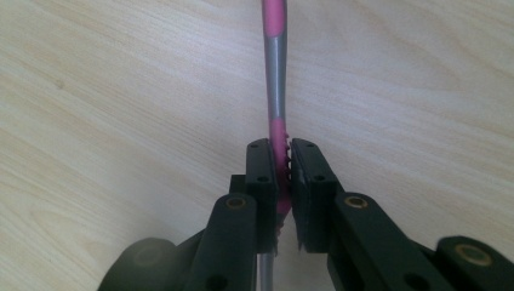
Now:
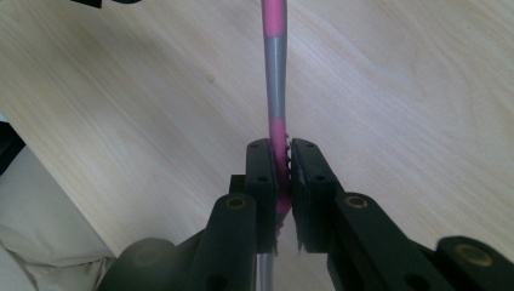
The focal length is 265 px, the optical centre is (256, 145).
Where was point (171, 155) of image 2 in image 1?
[43, 183]
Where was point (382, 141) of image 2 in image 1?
[255, 84]
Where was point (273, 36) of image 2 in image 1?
moved
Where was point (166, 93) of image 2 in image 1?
[17, 116]
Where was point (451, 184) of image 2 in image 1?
[343, 105]
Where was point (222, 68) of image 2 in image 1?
[67, 67]
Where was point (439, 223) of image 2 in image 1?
[347, 153]
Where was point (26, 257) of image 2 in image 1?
out of view
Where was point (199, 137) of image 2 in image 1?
[66, 151]
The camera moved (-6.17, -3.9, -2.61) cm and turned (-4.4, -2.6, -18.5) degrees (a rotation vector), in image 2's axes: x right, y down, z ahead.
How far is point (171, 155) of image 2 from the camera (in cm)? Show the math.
In image 1: (43, 183)
Lens distortion: small
With the camera's turn undone = (43, 183) rotated by (4.4, 2.6, 18.5) degrees = (64, 97)
Parallax in x = 64 - 171 = -107 px
Pixels from centre = 64 - 256 = -192 px
Depth = (focal length × move right - pixels from centre × move ahead) / parallax = (265 × (-6.17) - (-192) × (-2.61)) / (-107) = (-1635.05 - 501.12) / (-107) = -2136.17 / (-107) = 20.0 cm
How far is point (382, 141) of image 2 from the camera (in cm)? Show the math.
In image 1: (255, 84)
Lens distortion: small
With the camera's turn undone = (255, 84) rotated by (4.4, 2.6, 18.5) degrees = (290, 67)
Parallax in x = 290 - 382 = -92 px
Pixels from centre = 290 - 256 = 34 px
Depth = (focal length × move right - pixels from centre × move ahead) / parallax = (265 × (-6.17) - 34 × (-2.61)) / (-92) = (-1635.05 - (-88.74)) / (-92) = -1546.31 / (-92) = 16.8 cm
